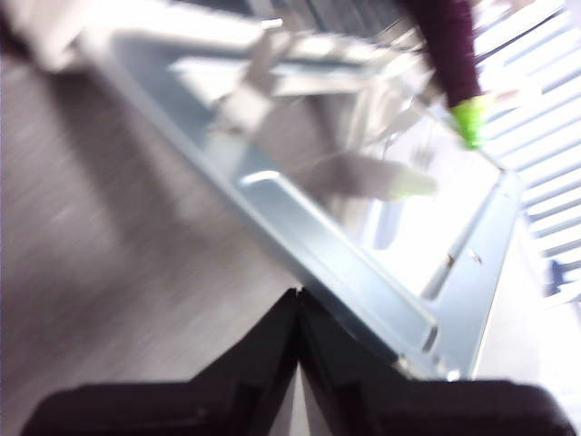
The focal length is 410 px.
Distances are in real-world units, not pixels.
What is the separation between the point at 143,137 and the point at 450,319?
0.163 meters

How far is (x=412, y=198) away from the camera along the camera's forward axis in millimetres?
296

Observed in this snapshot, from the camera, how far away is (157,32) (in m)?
0.158

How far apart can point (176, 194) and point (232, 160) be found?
0.087 metres

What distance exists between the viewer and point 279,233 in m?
0.118

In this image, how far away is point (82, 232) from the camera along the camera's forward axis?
16.5 cm

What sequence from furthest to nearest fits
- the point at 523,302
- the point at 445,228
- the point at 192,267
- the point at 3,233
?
the point at 523,302 > the point at 445,228 > the point at 192,267 > the point at 3,233

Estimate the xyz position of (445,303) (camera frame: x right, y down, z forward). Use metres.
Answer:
(0.053, 0.030, 0.147)

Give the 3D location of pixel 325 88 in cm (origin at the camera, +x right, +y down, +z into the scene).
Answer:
(2.1, -9.9, 31.6)

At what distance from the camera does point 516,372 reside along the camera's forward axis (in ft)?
1.573

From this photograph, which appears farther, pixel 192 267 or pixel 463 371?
pixel 192 267

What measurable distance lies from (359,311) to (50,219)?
122mm

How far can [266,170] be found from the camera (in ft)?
0.454

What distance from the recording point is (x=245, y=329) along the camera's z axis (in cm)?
20.8

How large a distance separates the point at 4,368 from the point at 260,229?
0.093 m

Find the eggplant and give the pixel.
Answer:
(454, 54)

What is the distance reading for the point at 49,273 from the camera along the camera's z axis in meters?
0.150

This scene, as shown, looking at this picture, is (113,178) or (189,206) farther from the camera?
(189,206)
